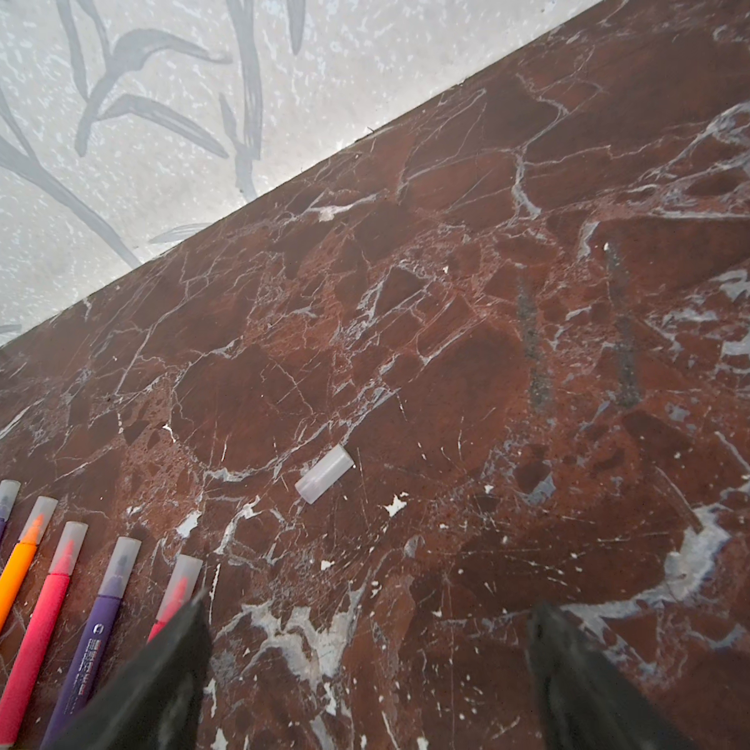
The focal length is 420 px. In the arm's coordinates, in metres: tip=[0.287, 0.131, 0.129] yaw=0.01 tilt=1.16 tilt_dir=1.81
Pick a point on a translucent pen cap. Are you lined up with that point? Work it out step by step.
Translucent pen cap: at (125, 553)
Spot straight below the gripper: (494, 665)
Error right in the image ≈ -0.244 m
Error up in the image ≈ 0.067 m
Image right, in the arm's axes = (cos(yaw), sin(yaw)) = (cos(0.01), sin(0.01)) = (1.000, 0.010)
Image up, in the arm's axes = (-sin(yaw), cos(yaw)) = (-0.010, 1.000)
Move = error right · image right + error up · image up = -0.244 · (1.000, 0.010) + 0.067 · (-0.010, 1.000) = (-0.245, 0.065) m
Goal = tip + move = (0.287, 0.131) + (-0.245, 0.065) = (0.042, 0.196) m
Distance to move = √((-0.245)² + 0.065²) = 0.253 m
Lined up (within 0.02 m)? 0.253 ≥ 0.02, so no
